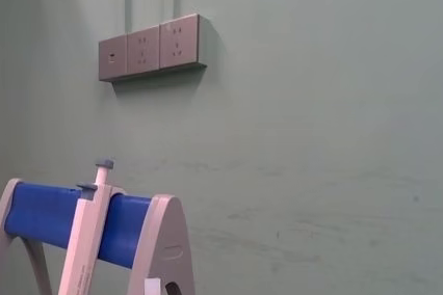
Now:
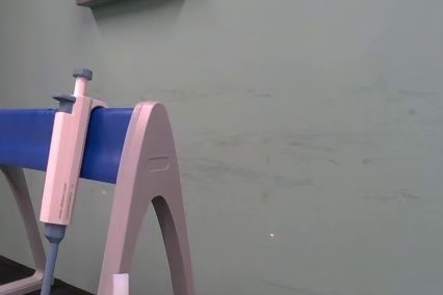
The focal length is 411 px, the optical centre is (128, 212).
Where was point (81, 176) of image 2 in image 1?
[99, 257]
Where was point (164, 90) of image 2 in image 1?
[179, 163]
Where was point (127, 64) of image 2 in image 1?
[144, 136]
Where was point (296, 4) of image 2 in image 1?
[304, 93]
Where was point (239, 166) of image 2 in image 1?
[249, 239]
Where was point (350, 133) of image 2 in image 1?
[357, 215]
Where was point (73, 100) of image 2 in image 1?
[94, 188]
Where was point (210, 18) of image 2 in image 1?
[223, 100]
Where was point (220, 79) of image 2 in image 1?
[232, 156]
